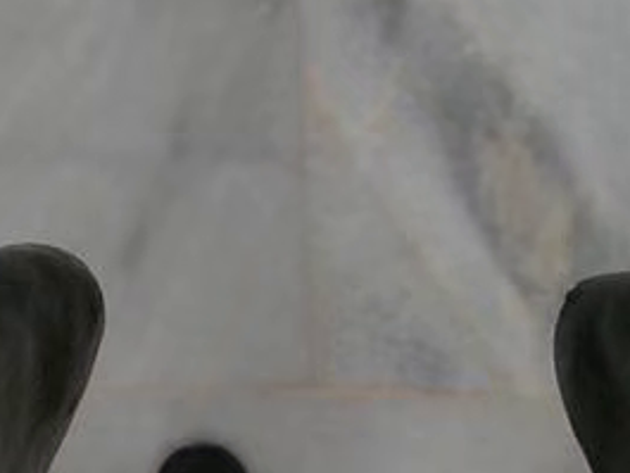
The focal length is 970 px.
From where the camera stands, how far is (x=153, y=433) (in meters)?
0.647

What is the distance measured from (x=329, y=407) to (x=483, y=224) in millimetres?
161

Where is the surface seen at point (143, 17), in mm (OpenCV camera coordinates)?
(-121, -154, 669)

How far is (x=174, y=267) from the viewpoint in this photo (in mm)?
656

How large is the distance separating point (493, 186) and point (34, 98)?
0.325 metres

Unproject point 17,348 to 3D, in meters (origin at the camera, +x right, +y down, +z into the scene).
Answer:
(-0.025, 0.009, 0.079)

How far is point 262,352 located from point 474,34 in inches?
10.30

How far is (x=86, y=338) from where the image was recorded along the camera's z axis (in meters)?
0.102

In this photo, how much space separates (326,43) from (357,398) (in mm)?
243

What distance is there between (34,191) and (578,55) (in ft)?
1.269

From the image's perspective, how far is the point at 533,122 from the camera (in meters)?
0.660

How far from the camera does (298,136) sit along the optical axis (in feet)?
2.168

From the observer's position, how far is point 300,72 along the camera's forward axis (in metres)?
0.664

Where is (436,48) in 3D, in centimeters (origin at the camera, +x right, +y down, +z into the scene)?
(8.2, -12.9, 66.4)

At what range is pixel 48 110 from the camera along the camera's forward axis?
66.6cm

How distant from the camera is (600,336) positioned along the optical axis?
9.6 cm

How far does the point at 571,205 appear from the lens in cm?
65.5

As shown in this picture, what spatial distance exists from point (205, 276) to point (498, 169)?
0.212 m
